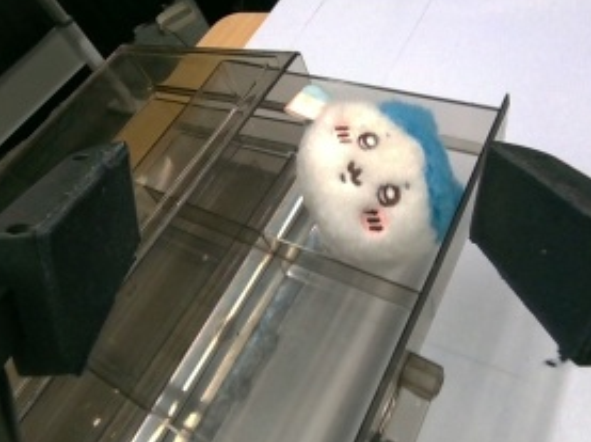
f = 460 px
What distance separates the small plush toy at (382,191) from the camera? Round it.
15 centimeters

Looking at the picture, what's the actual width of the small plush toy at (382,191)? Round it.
6 centimeters

